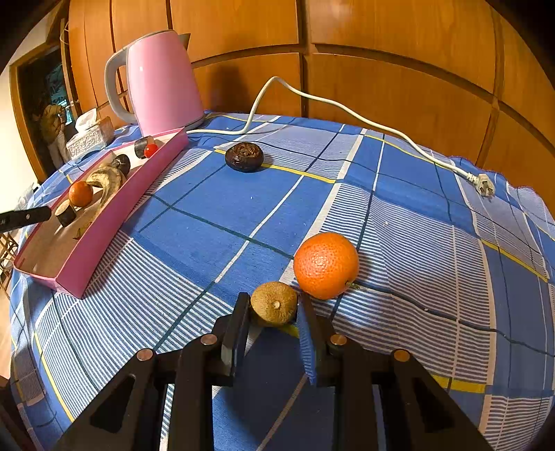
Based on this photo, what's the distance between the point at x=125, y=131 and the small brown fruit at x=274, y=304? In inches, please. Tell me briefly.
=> My estimate is 32.9 inches.
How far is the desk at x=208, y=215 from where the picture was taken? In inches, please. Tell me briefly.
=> Maybe 7.1 inches.
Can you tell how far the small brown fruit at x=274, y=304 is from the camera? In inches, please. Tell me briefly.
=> 4.2 inches.
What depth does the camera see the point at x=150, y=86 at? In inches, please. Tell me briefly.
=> 10.4 inches or so.
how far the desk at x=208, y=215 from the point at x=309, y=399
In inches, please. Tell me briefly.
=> My estimate is 6.3 inches.
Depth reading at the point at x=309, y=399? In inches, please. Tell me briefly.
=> The camera is 3.3 inches from the point at x=309, y=399.
